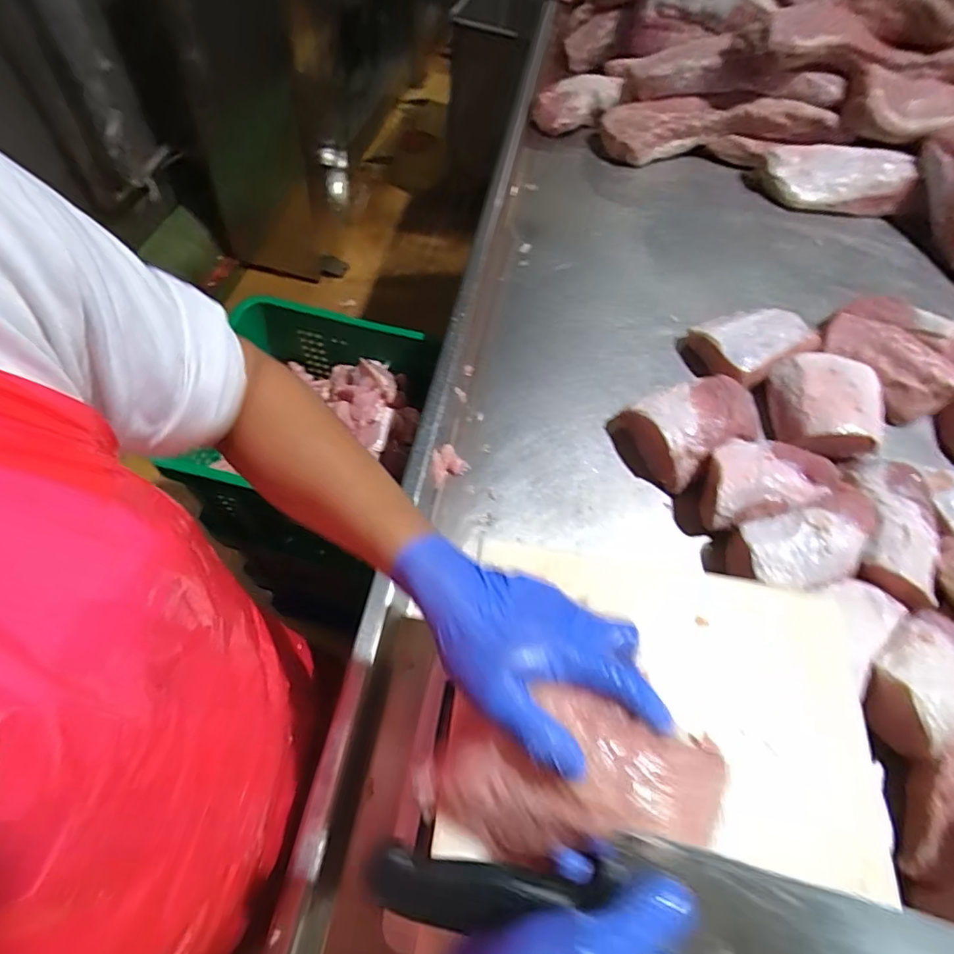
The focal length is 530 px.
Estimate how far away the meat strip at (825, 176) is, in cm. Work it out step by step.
Opposite edges: (751, 174), (915, 187)
Physical size ≈ 32.2 cm
Size in the image = sqrt((915 - 751)^2 + (187 - 174)^2) = 165 px
Distance = focal length * physical size / size in the image = 530 * 32.2 / 165 = 103.4 cm
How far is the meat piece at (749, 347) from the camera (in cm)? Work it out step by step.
Opposite edges: (690, 369), (808, 324)
Physical size ≈ 19.0 cm
Size in the image = sqrt((808 - 690)^2 + (369 - 324)^2) = 126 px
Distance = focal length * physical size / size in the image = 530 * 19.0 / 126 = 79.9 cm
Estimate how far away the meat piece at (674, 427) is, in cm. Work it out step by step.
Opposite edges: (627, 468), (742, 385)
Physical size ≈ 18.7 cm
Size in the image = sqrt((742 - 627)^2 + (468 - 385)^2) = 142 px
Distance = focal length * physical size / size in the image = 530 * 18.7 / 142 = 69.8 cm
